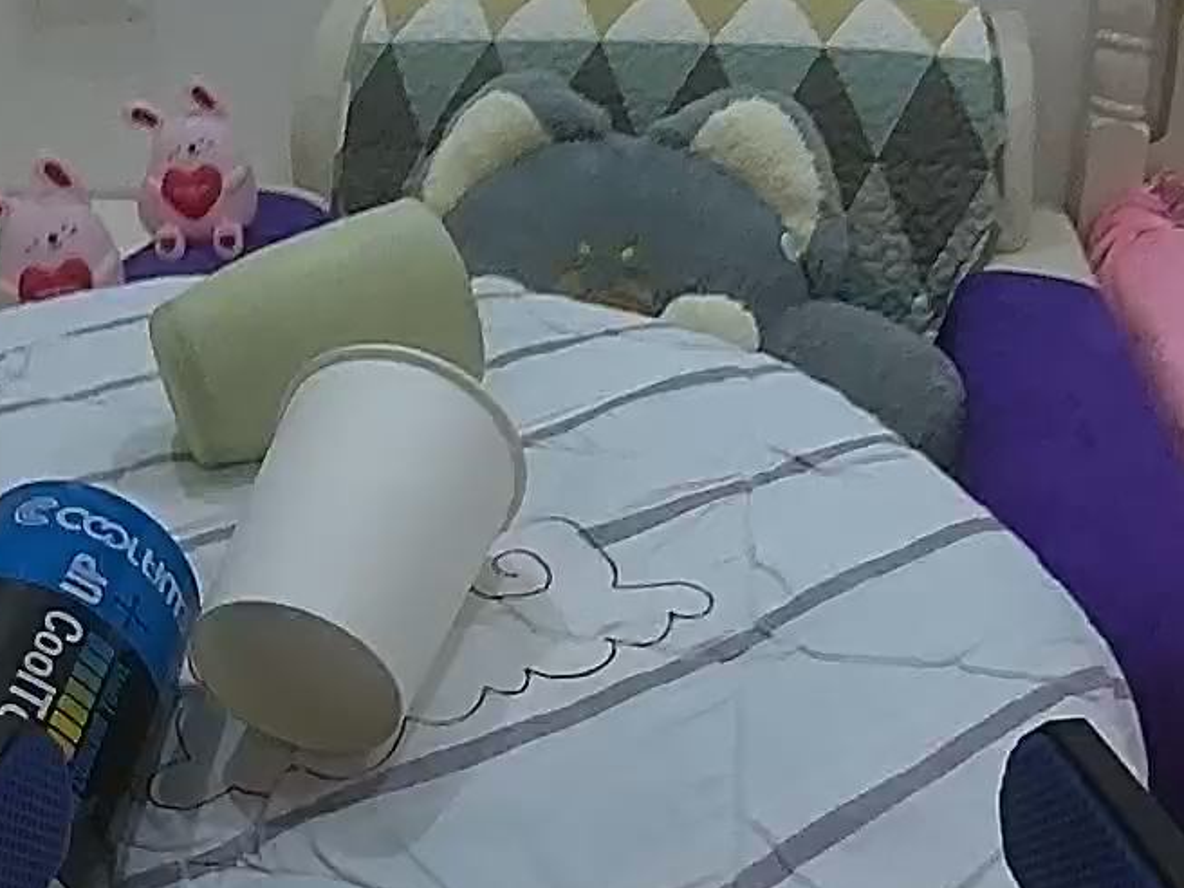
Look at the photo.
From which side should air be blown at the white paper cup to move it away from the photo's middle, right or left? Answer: right
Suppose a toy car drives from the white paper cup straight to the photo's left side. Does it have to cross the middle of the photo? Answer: no
